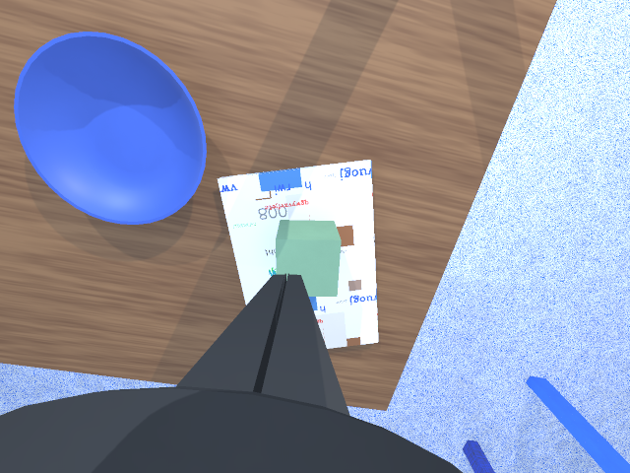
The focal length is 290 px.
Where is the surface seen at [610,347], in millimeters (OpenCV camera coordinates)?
(1464, 548, 1434)

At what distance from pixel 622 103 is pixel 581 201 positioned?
35.7cm

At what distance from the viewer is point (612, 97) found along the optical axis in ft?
3.367

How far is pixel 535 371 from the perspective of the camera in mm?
1466

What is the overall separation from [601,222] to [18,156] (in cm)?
173.0

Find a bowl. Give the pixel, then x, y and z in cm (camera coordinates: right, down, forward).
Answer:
(109, 128), at (-19.1, -10.0, 27.0)

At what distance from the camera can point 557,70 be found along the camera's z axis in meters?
0.988

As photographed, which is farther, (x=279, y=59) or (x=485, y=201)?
(x=485, y=201)

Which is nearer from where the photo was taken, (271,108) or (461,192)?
(271,108)

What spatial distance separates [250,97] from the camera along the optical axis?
0.886 ft

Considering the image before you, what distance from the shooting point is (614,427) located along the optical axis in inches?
64.73

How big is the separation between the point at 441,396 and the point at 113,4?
1815 millimetres

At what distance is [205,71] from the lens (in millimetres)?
261

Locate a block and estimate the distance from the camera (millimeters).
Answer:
(309,254), 256 millimeters

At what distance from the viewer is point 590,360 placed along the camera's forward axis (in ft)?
4.781

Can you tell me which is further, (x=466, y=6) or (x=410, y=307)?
(x=410, y=307)

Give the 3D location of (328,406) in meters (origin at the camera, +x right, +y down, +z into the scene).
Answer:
(0.003, 0.036, 0.062)

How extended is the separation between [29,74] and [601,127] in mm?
1548

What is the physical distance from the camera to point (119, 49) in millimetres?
233

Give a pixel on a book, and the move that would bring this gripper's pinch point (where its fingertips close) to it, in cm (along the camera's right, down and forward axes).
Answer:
(310, 201), offset (0.8, -5.5, 16.7)
